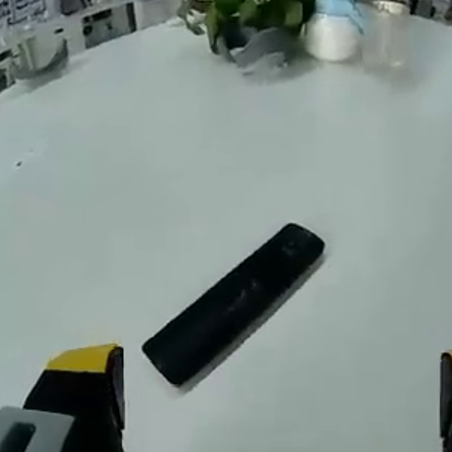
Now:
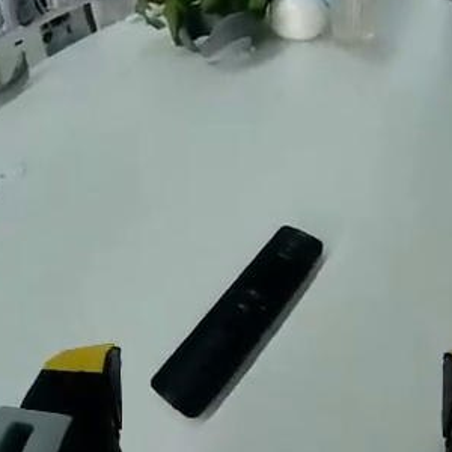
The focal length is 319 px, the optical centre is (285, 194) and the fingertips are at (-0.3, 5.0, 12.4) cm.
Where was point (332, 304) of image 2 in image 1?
[326, 300]
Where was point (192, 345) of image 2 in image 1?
[189, 319]
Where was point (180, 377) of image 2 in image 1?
[173, 347]
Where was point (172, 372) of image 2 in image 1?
[166, 341]
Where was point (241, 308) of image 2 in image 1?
[240, 292]
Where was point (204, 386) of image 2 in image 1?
[194, 358]
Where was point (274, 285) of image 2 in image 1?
[274, 276]
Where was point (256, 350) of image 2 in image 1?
[249, 333]
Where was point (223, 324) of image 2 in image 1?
[221, 304]
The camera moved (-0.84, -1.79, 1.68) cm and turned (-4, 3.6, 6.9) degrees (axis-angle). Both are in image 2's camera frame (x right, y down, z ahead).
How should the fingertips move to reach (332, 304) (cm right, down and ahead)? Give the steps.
Match in image 1: (326, 300)
Lens distortion: small
Without the rotation = (326, 300) rotated by (4, -3.6, -6.9) degrees = (316, 271)
Disparity in y = 271 - 304 = -33 px
Pixels from centre = 271 - 194 = 77 px
Depth = (focal length * move down - pixels from centre * move ahead) / disparity = (319 * (-1.79) - 77 * 1.68) / (-33) = (-571.01 - 129.36) / (-33) = -700.37 / (-33) = 21.2 cm
Right of the camera: about 3.3 cm
Down from the camera: about 7.7 cm
From the fingertips = (right, down, depth) - fingertips = (3.3, 7.7, 21.2) - (-0.3, 5.0, 12.4) = (3.6, 2.7, 8.8) cm
Between the fingers? no
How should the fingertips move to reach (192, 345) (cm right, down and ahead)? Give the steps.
Match in image 1: (189, 319)
Lens distortion: too large to triangulate
Depth by eye: about 17.5 cm
Right of the camera: about -5.8 cm
Down from the camera: about 9.3 cm
From the fingertips = (right, down, depth) - fingertips = (-5.8, 9.3, 17.5) - (-0.3, 5.0, 12.4) = (-5.5, 4.3, 5.1) cm
Between the fingers? no
